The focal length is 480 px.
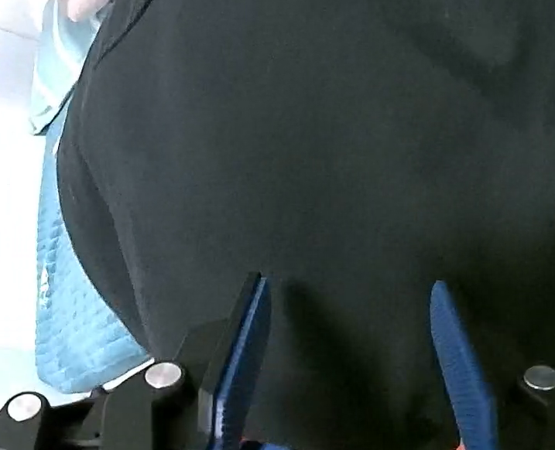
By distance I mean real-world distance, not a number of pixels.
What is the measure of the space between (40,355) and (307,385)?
2.691 feet

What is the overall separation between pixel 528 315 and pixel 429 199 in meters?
0.041

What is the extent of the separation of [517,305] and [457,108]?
0.174 feet

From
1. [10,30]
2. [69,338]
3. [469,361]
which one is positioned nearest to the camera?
[469,361]

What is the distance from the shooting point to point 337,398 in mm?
141

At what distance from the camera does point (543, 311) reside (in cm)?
10.5

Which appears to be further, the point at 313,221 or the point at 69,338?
the point at 69,338

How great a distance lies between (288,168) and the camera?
0.139m

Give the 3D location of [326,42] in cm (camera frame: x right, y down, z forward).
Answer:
(1.3, -5.1, 12.4)

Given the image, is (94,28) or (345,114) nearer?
(345,114)

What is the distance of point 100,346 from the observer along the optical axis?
60.7 cm

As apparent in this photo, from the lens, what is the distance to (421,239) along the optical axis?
0.120 meters

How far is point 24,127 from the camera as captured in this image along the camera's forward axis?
0.945m

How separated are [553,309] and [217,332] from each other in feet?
0.267

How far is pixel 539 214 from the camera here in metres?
0.100

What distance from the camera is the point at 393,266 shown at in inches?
4.96

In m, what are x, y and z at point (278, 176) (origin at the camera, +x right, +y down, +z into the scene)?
(0.000, -0.015, 0.142)

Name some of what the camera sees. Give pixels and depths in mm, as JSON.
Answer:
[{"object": "teal quilt", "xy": [65, 322], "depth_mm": 703}]
